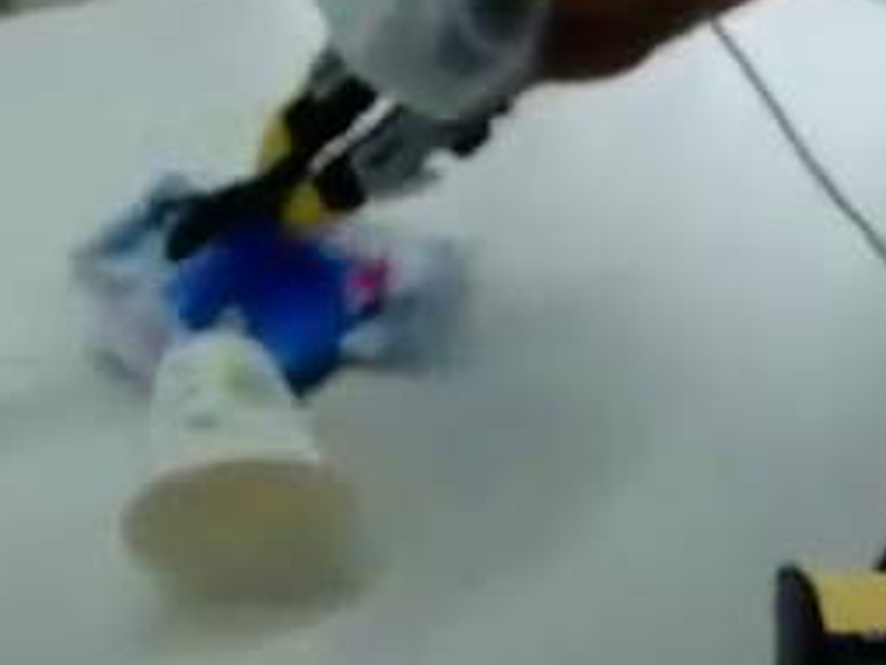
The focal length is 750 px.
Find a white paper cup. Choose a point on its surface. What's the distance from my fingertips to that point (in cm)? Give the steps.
Where the fingertips would meet: at (334, 556), depth ≈ 12.4 cm
White paper cup: at (236, 512), depth ≈ 23.7 cm
Ahead = object depth - fingertip depth = 23.7 - 12.4 = 11.3 cm
Right of the fingertips ≈ -3.5 cm
Down from the fingertips ≈ 3.0 cm
Distance = √(ahead² + right² + down²) = √(11.3² + (-3.5)² + 3.0²) = 12.2 cm
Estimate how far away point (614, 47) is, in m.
0.267
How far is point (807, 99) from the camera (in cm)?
72.1
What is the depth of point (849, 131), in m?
0.643
